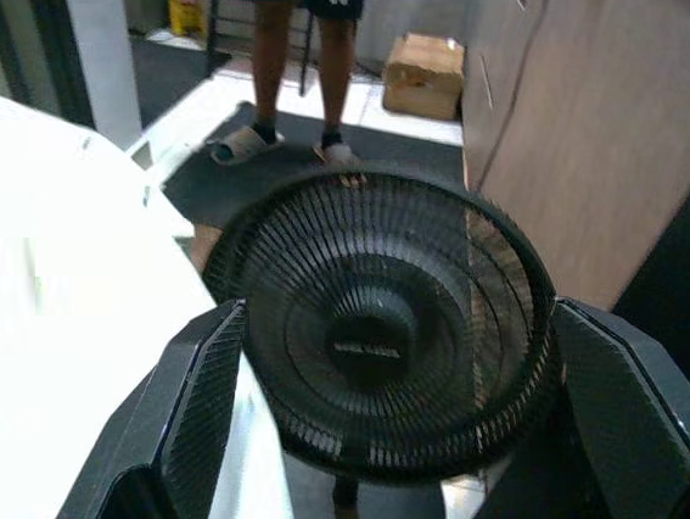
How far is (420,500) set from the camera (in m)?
0.837

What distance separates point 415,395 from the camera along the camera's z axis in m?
0.495

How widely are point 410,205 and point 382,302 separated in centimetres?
9.4

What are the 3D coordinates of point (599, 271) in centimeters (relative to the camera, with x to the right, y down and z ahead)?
(28.8, 1.3, 56.6)

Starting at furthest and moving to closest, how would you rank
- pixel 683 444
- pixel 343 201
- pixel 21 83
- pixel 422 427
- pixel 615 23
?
pixel 21 83, pixel 615 23, pixel 422 427, pixel 343 201, pixel 683 444

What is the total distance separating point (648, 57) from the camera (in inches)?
21.10

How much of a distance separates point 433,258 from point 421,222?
35mm

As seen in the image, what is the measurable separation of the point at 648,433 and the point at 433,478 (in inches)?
19.69

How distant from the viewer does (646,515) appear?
7.6 centimetres

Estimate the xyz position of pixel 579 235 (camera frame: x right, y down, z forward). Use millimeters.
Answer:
(300, -30, 637)

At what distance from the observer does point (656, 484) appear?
0.074 m

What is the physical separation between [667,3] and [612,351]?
0.589 m

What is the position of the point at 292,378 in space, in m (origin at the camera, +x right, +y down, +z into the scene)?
(-0.054, 0.121, 0.513)

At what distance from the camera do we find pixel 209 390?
0.285 feet

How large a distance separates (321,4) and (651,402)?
1411mm

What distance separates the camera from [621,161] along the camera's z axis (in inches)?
21.91

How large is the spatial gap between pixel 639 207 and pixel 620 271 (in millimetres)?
67

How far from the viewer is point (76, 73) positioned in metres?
1.098

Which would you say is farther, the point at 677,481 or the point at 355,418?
the point at 355,418

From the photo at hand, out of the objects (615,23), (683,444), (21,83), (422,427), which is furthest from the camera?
(21,83)

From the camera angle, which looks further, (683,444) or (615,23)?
(615,23)

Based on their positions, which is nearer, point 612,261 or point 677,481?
point 677,481

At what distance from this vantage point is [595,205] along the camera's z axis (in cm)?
60.3
